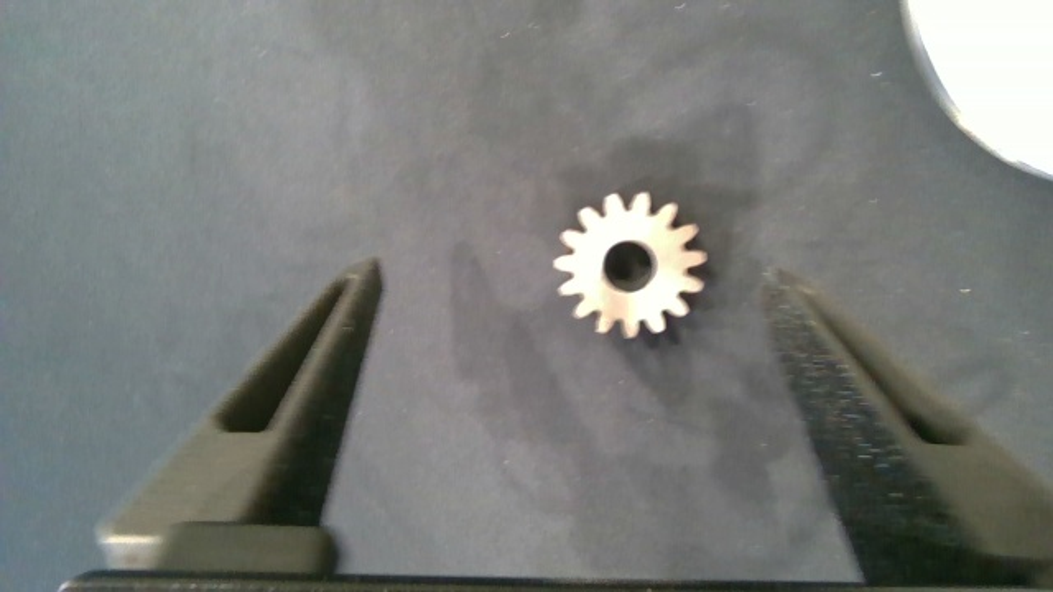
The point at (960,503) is 11 centimeters above the work surface.
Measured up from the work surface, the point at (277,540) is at 13 centimeters.
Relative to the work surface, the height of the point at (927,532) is 11 centimeters.
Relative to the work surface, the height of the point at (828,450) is 9 centimeters.
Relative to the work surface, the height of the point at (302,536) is 13 centimeters.
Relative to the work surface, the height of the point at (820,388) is 8 centimeters.
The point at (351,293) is 8 centimeters above the work surface.
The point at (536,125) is 0 centimeters above the work surface.
